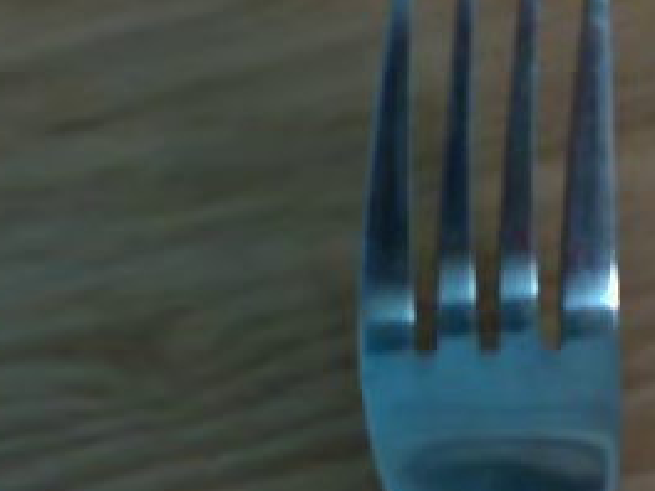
[INFO] the point at (209, 122) depth (cm): 18
[INFO] the point at (614, 378) to the point at (60, 236) dist (cm): 7
[INFO] camera-to-point at (527, 8) distance (cm): 18
[INFO] the point at (358, 16) camera depth (cm): 18
[INFO] the point at (457, 184) observed depth (cm): 17
[INFO] range to the point at (90, 3) (cm): 18
[INFO] 3D dist the point at (90, 3) to the point at (358, 16) (cm): 3
[INFO] depth at the point at (60, 236) (cm): 18
